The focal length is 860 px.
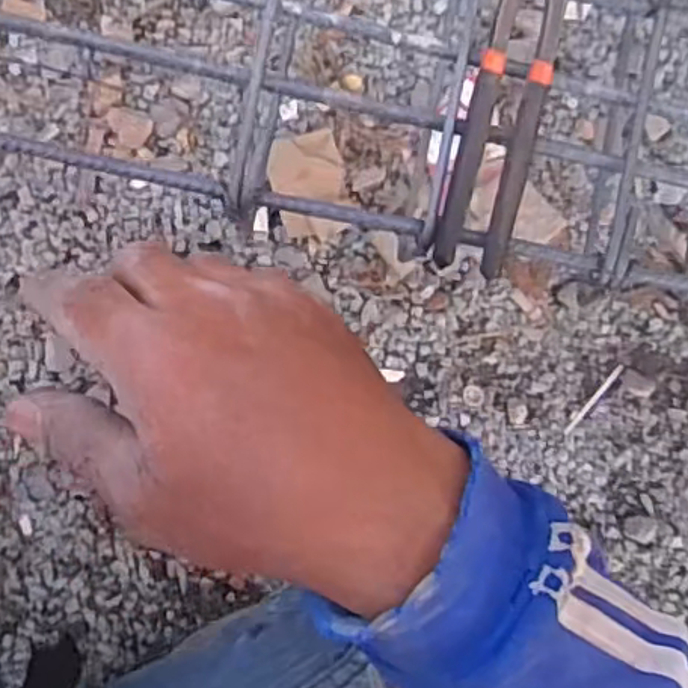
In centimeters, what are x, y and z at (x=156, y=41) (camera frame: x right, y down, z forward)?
(-15.0, -24.2, 69.5)

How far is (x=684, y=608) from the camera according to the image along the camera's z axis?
0.71 meters

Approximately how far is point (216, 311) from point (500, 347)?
488 millimetres

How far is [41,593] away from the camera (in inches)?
27.19

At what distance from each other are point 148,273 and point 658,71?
0.57 metres

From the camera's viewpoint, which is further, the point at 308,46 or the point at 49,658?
the point at 308,46

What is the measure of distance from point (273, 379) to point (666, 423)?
55.4cm

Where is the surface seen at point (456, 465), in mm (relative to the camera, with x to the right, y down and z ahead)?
(32, 35, 248)

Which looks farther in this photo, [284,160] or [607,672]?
[284,160]

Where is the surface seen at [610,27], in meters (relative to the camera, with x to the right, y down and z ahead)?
(0.217, -0.258, 0.687)

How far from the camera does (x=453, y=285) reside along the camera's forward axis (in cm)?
69.9

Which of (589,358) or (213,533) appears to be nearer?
(213,533)

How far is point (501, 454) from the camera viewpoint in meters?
0.70

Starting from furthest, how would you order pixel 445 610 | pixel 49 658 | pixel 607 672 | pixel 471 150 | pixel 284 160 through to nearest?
pixel 284 160
pixel 49 658
pixel 471 150
pixel 607 672
pixel 445 610

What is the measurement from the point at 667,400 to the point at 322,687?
1.498 feet

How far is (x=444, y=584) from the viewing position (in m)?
0.23

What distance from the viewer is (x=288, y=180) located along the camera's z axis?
676 mm

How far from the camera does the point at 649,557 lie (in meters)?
0.71

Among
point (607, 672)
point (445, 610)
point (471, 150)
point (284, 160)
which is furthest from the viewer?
point (284, 160)

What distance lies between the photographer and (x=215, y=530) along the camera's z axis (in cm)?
23.9

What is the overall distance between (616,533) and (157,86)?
1.700 feet

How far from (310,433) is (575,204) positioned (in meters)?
0.52

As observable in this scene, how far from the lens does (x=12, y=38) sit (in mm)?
693
